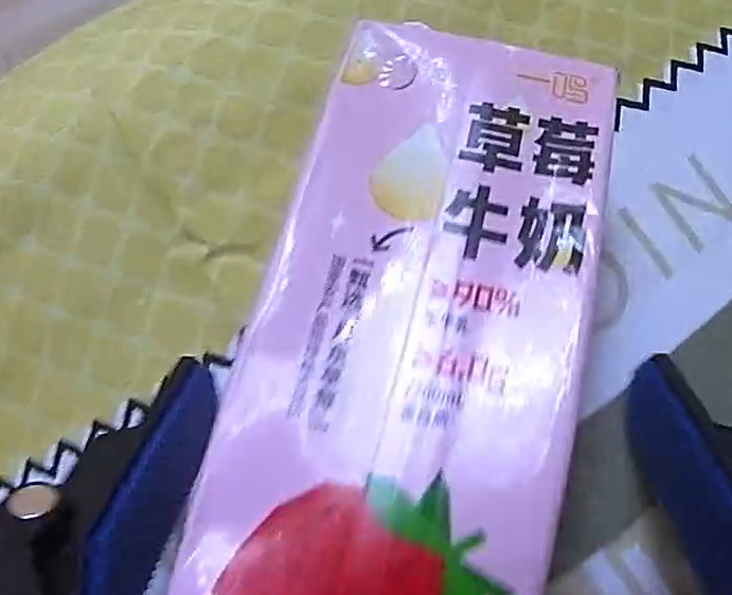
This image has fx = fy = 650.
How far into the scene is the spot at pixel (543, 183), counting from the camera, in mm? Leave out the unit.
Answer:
99
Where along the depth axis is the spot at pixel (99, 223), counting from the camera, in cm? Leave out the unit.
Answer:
13.9
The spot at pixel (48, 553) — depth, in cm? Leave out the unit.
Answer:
7.2
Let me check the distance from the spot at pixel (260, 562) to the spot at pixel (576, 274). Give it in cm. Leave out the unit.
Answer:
6.3
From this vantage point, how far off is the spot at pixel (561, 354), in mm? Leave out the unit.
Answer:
91
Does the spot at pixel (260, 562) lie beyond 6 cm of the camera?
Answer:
Yes
